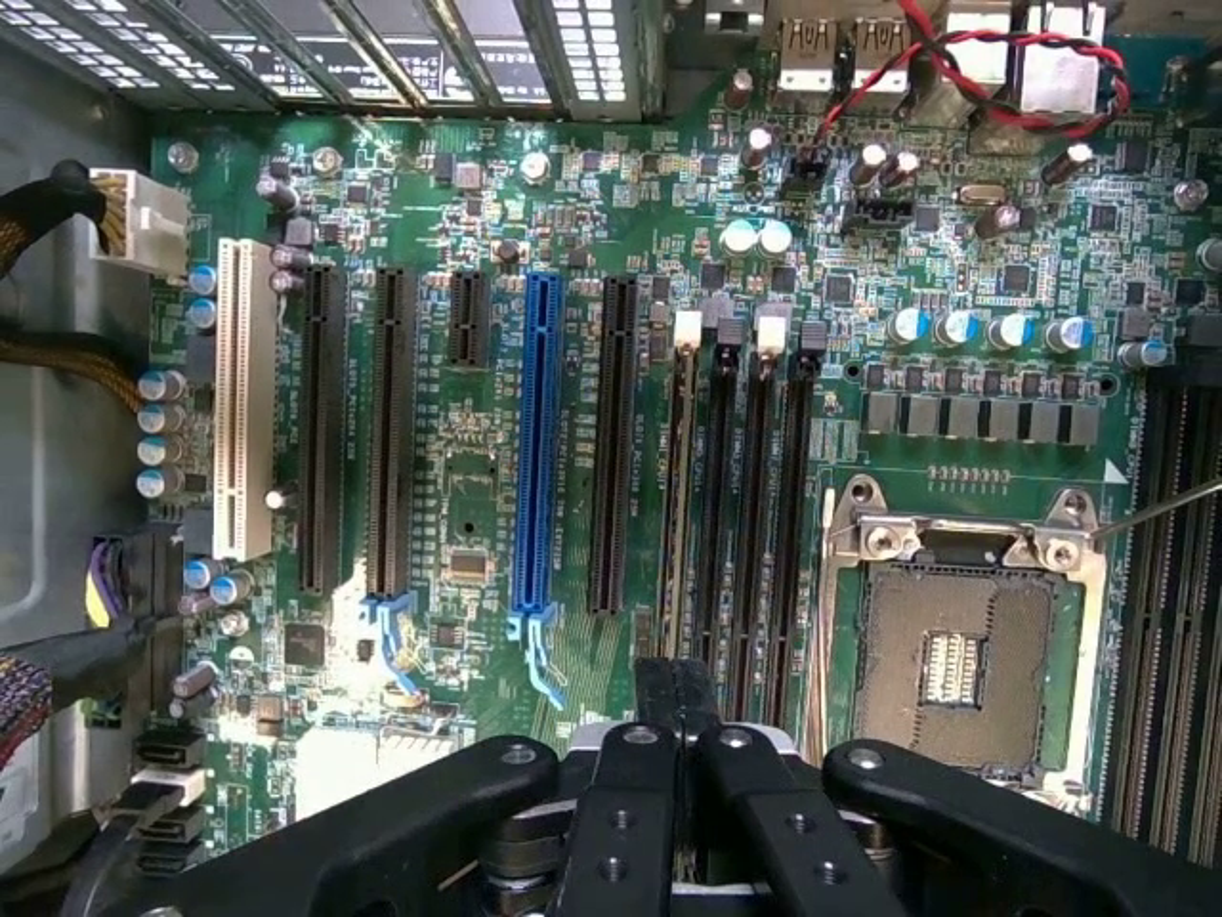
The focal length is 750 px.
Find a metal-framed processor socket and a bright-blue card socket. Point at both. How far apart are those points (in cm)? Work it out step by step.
Metal-framed processor socket: pixel (955, 660), depth: about 20.3 cm
Bright-blue card socket: pixel (539, 442), depth: about 20.1 cm
Difference across the image: about 12.7 cm
Depth difference = 20.3 - 20.1 = 0.2 cm
Total distance = sqrt(difference across the image^2 + depth difference^2) = sqrt(12.7^2 + 0.2^2) = 12.7 cm
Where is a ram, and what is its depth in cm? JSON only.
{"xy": [682, 495], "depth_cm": 20.3}
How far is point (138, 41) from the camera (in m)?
0.169
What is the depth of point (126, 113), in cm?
20.4
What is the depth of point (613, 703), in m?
0.211
